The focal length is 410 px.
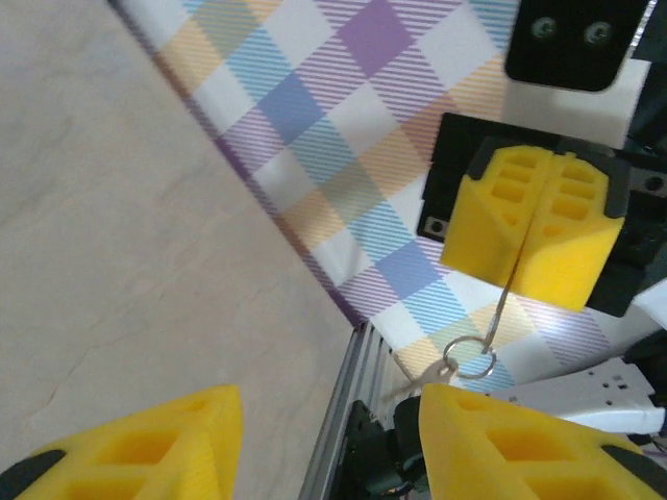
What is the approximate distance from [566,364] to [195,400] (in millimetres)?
829

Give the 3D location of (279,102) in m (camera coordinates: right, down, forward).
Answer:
(-0.082, -0.255, 0.701)

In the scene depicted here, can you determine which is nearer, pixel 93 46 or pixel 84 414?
pixel 84 414

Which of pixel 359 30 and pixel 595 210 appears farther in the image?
pixel 359 30

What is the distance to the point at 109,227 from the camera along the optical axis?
40.5cm

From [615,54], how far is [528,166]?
48 mm

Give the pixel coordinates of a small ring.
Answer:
(474,357)

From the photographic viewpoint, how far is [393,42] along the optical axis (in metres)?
0.63

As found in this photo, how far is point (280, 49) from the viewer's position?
2.201 feet

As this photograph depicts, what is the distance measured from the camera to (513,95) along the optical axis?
7.06 inches

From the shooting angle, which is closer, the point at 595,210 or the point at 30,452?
the point at 595,210

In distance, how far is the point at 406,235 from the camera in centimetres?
73.1

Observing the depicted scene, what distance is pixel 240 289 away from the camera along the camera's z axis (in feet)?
1.72

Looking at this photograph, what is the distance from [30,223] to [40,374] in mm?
130

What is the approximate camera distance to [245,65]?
2.268 ft

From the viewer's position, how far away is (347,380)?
62.1cm

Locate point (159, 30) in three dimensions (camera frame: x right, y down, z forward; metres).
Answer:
(-0.290, -0.383, 0.702)

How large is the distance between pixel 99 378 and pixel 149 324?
72mm
